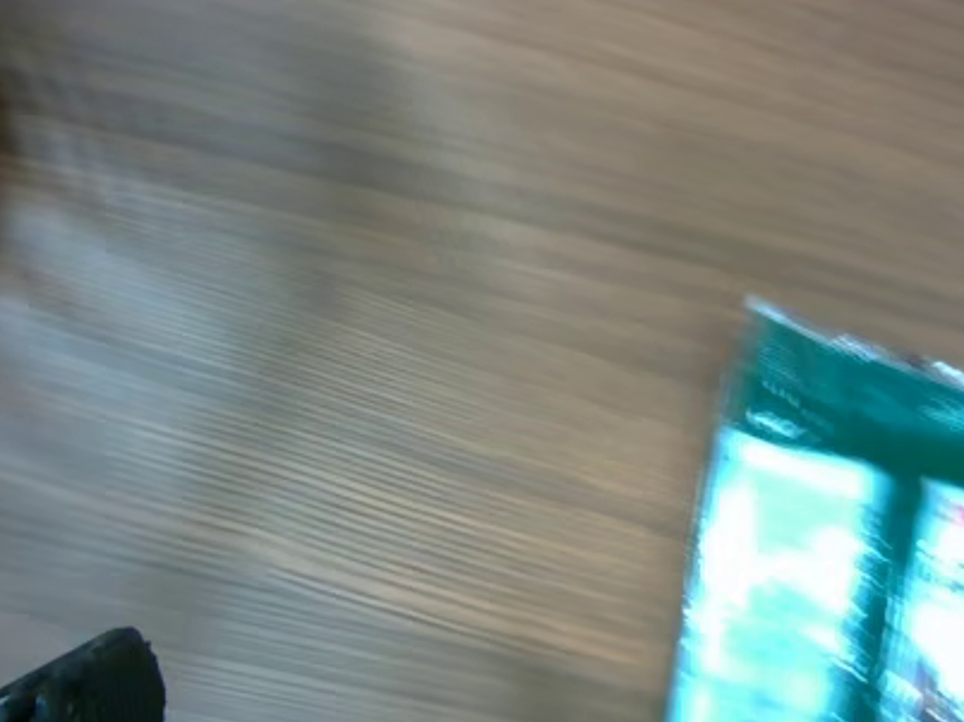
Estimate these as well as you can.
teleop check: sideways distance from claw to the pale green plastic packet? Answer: Right 10.7 cm
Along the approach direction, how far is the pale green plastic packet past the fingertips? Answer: 14.1 cm
